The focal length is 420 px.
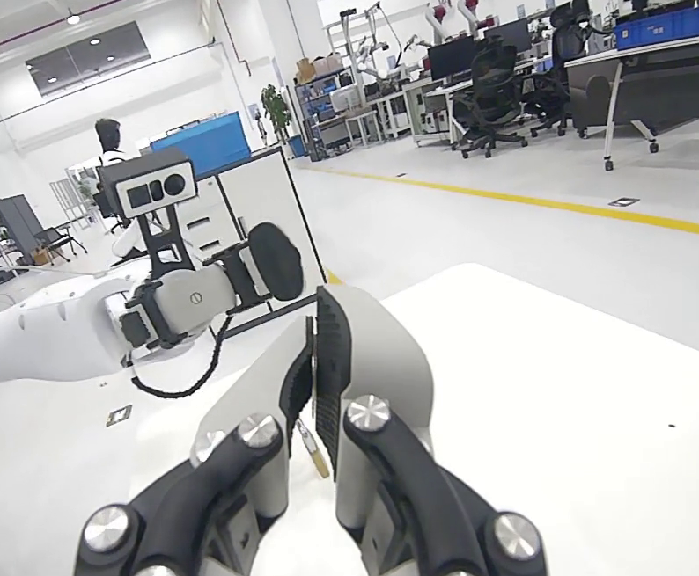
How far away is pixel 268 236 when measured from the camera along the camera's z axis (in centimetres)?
30.6

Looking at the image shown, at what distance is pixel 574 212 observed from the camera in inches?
101.85

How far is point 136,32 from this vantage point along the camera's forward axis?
5.99 m

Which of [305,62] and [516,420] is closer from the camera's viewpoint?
[516,420]

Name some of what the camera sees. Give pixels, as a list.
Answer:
- small brass key (317, 458)

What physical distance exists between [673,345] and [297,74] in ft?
18.16

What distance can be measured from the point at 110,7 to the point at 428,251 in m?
6.30

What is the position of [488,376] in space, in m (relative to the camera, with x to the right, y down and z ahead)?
(0.152, 0.098, 0.479)

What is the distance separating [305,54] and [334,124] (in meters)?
1.04

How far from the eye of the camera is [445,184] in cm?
387.7

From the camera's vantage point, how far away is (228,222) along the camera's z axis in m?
2.04

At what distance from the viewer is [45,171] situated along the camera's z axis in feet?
19.09

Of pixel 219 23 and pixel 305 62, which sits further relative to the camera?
pixel 219 23

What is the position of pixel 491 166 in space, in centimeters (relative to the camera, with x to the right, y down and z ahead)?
(124.0, -105.5, 393.4)

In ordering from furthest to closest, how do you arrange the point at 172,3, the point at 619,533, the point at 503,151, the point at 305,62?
the point at 172,3, the point at 305,62, the point at 503,151, the point at 619,533

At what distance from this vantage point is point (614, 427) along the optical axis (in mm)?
377

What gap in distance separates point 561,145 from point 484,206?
127.8 cm

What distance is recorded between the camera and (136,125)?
6.17 meters
